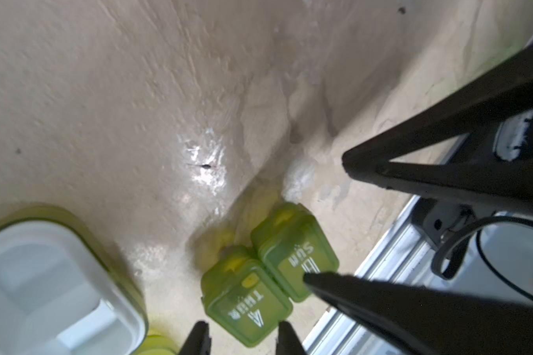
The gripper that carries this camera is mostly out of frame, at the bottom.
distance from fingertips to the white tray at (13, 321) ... 81mm.
